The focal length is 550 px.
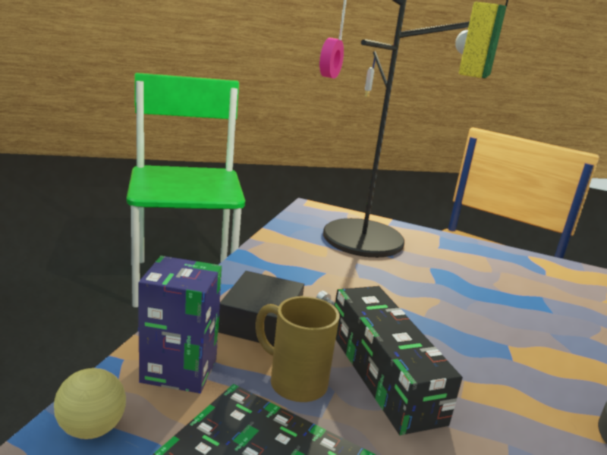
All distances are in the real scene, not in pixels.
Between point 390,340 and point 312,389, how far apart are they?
0.107 metres

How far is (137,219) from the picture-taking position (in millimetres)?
2051

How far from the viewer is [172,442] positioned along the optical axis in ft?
1.774

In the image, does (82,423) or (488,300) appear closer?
(82,423)

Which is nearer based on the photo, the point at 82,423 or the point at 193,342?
the point at 82,423

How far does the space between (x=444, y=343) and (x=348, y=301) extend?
0.544 feet

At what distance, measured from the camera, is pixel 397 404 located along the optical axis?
0.597 m

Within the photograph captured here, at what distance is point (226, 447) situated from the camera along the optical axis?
542 millimetres

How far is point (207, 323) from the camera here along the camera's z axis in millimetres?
601

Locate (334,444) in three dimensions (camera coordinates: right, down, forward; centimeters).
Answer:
(3.1, 22.2, 56.2)

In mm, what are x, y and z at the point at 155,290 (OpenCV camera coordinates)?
(-155, 67, 578)

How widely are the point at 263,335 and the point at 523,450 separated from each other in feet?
1.043

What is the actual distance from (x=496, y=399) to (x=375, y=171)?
1.558 ft

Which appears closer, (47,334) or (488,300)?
(488,300)

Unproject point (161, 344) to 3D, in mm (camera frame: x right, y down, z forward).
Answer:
(-156, 129, 603)

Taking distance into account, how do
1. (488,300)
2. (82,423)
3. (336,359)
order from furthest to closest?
(488,300) → (336,359) → (82,423)

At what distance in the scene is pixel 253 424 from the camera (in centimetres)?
57.5

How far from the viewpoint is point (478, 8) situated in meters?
0.757

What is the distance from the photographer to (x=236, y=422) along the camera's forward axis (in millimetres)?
574

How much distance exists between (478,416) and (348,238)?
459mm

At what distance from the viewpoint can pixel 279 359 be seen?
0.622 meters

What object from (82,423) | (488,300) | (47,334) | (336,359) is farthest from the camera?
(47,334)

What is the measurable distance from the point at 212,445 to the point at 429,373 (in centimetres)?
23.7
